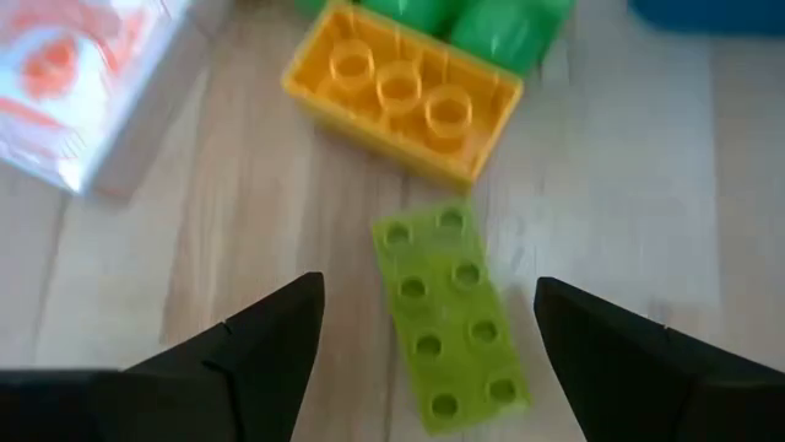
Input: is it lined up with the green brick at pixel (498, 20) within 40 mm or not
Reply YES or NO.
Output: NO
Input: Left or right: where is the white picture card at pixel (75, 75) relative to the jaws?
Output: left
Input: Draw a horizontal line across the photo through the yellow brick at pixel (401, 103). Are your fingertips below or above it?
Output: below
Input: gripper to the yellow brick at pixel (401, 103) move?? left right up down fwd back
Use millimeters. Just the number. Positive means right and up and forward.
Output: (-8, 47, 23)
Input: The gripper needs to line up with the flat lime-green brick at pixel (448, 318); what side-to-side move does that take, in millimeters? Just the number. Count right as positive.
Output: 5
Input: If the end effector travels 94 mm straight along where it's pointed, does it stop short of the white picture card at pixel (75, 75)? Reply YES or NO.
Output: NO
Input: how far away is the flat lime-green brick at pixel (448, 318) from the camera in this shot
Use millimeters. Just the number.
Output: 113
